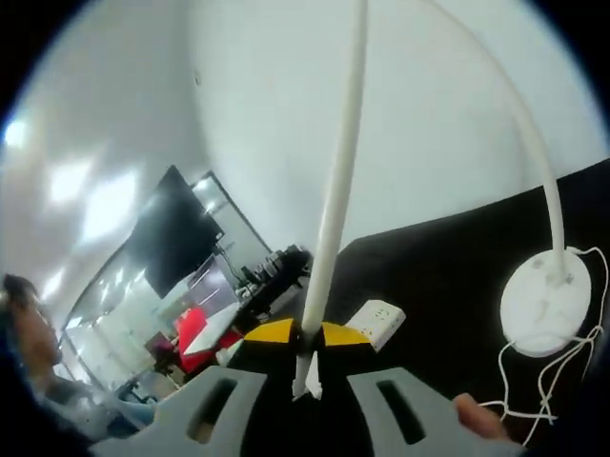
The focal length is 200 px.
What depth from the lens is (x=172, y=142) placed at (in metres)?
1.65

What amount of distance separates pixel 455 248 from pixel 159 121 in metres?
2.19

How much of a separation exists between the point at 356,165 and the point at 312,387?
62.2cm

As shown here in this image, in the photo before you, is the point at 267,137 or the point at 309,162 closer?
the point at 309,162

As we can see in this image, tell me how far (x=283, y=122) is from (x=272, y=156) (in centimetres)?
29.3

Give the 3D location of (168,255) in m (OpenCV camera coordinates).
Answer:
(-0.631, 0.116, 0.755)

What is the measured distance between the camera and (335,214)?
0.301 ft

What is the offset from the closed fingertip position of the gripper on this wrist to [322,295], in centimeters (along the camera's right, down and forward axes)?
(-0.4, -2.2, -2.9)

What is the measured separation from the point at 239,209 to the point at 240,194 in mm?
579

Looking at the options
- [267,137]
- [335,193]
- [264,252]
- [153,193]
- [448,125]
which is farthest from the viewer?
[264,252]

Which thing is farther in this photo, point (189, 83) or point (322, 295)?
point (189, 83)

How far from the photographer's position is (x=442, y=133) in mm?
344

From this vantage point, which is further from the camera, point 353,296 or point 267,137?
point 267,137

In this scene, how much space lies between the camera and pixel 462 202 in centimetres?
40.5

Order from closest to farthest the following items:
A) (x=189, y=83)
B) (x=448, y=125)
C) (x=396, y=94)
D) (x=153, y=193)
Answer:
(x=448, y=125) → (x=396, y=94) → (x=153, y=193) → (x=189, y=83)

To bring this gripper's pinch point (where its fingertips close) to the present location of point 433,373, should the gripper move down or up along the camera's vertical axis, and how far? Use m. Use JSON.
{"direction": "down", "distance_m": 0.085}

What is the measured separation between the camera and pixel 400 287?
312 mm

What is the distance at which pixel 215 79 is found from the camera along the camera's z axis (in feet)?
2.97

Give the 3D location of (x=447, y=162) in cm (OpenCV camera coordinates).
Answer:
(33.5, -16.2, 38.0)

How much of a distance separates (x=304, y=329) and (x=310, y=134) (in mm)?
732

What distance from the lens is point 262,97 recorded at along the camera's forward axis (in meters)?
0.74

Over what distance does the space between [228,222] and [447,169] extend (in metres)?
2.64

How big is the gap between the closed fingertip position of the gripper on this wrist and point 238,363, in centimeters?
7.3

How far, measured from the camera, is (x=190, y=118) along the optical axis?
1.58m

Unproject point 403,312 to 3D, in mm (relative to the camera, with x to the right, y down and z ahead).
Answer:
(135, 117, 245)

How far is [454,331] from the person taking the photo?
155 millimetres

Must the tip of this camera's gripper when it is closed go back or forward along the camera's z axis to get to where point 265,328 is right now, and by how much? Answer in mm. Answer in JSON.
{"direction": "back", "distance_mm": 29}
